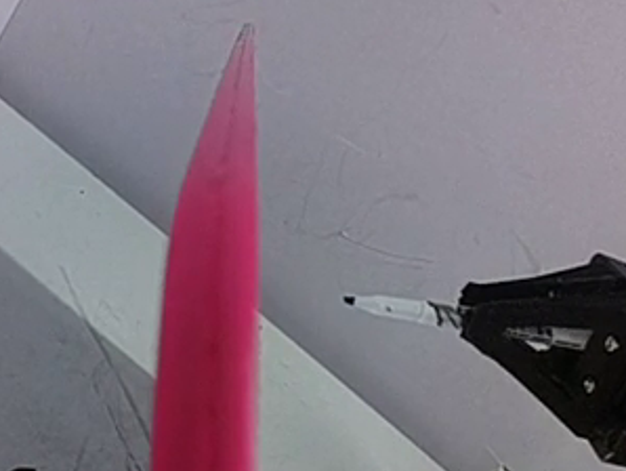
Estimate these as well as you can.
Prompt: For this image, determine the depth of the point at (494,329). Measure in mm. Answer in a sentence.
Response: Its depth is about 305 mm.

Prompt: What's the camera's distance to the point at (389,228)? Measure in mm. Answer in a sentence.
Response: The point at (389,228) sits about 707 mm away.

Prompt: Can you see whether the point at (614,242) or the point at (53,406) is farther from the camera? Answer in a sentence.
Response: I think the point at (614,242).

Prompt: Tell me how far into the scene the point at (129,303) sits, measured from the camera. Measure in mm. Tell me briefly.
Response: Depth: 578 mm.

Prompt: Pick the nearer of the point at (87,402) and the point at (425,177). Answer in a sentence.
Response: The point at (87,402) is closest.

Prompt: How far is the point at (494,329) to the point at (53,406)? Measure in mm. Tell me briefly.
Response: 280 mm or so.

